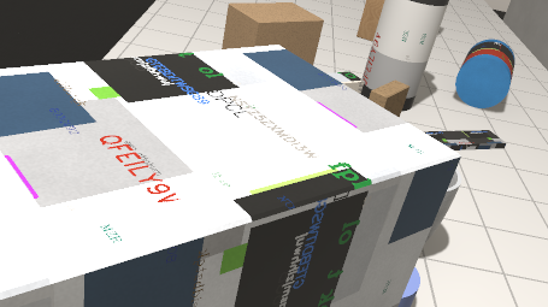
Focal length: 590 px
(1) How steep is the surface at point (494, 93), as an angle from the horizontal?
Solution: roughly 90°
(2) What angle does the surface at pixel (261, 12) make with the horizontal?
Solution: roughly 0°
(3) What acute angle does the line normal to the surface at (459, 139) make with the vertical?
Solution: roughly 2°
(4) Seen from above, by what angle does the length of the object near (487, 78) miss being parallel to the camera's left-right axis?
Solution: roughly 67°
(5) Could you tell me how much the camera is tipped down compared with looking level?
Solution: roughly 28°
